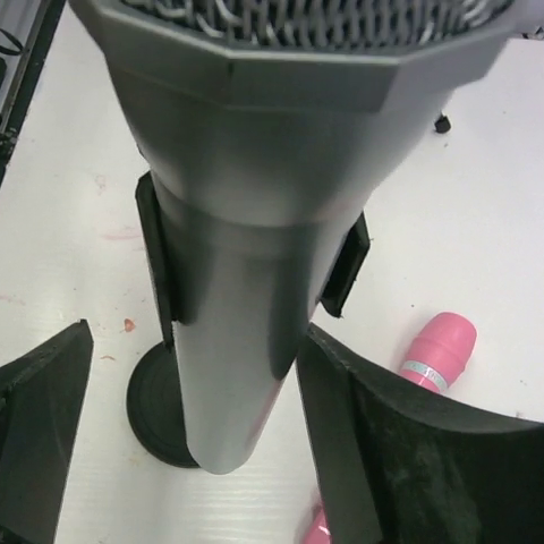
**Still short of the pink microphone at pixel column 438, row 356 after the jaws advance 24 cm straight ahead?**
No

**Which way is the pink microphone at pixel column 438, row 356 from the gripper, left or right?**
Right

